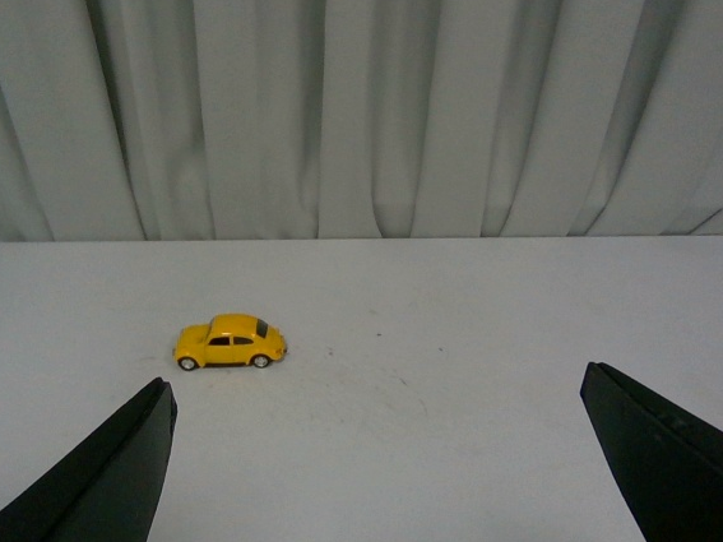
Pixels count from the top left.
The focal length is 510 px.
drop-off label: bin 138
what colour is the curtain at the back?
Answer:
The curtain is grey.
Work out how far left or right the yellow beetle toy seen at (x=232, y=342) is from the claw. Tell me briefly.
Answer:
Approximately 0.085 m to the left.
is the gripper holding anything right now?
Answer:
No, there's nothing between the gripper fingers.
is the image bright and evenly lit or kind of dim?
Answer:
It's kind of dim, with soft, flat lighting.
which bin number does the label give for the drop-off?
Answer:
The label gives bin 138.
